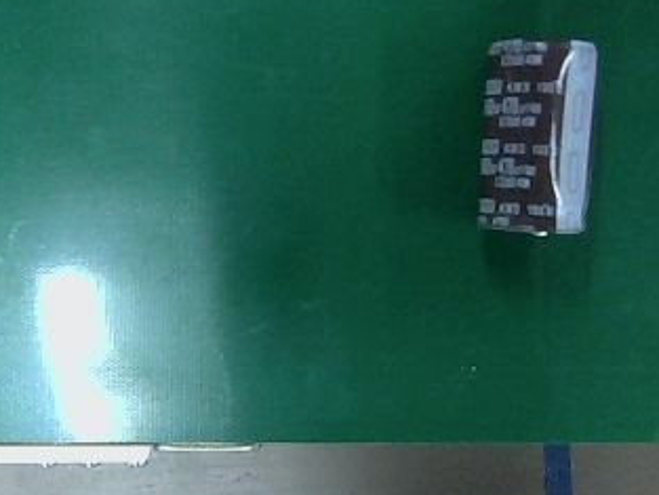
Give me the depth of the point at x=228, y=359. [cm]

29.6

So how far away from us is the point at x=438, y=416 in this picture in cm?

30.0

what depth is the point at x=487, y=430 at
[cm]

30.1

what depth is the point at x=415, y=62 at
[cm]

29.2

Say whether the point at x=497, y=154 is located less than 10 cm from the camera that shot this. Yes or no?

no

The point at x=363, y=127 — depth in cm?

29.3

